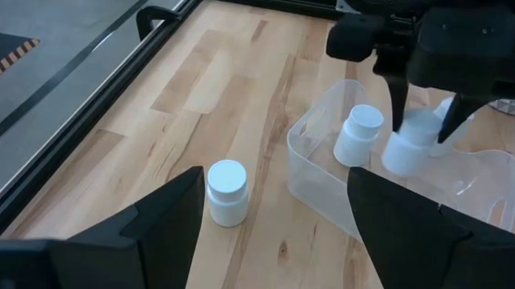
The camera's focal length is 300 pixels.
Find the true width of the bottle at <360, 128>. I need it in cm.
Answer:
The bottle at <360, 128>: about 3.9 centimetres.
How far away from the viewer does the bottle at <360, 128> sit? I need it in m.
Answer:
0.325 metres or so.
